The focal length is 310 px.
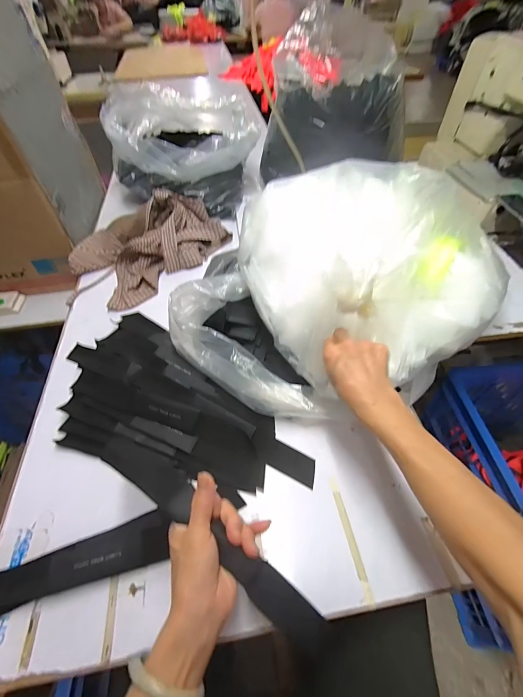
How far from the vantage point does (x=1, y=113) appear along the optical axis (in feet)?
1.819

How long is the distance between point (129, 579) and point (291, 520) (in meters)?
0.208

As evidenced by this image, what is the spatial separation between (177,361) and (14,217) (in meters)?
0.496

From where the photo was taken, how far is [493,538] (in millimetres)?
253

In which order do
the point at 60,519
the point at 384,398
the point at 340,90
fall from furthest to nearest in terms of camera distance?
the point at 340,90 → the point at 60,519 → the point at 384,398

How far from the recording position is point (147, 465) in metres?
0.343

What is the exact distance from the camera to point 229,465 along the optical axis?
0.448 meters

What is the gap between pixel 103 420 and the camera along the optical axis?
48.2 centimetres

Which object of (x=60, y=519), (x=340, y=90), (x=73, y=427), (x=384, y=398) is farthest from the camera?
(x=340, y=90)

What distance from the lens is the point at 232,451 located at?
0.456 meters

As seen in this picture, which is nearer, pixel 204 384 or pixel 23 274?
pixel 204 384

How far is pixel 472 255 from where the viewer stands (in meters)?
0.459

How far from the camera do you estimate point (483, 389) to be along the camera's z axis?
0.960 meters

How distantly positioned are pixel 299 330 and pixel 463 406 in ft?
2.004

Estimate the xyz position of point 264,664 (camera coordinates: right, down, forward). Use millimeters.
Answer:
(3, 372, 370)

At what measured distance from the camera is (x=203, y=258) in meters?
0.763

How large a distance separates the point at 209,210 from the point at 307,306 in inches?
21.84

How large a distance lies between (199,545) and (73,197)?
823 millimetres

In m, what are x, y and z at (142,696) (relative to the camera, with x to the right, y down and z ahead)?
(-0.096, 0.279, 0.253)

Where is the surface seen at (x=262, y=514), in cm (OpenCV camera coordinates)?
(0.1, 22.3, 42.2)

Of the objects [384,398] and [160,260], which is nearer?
[384,398]

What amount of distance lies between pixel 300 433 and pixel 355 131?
0.776 metres

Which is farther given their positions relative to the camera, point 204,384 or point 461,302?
point 204,384
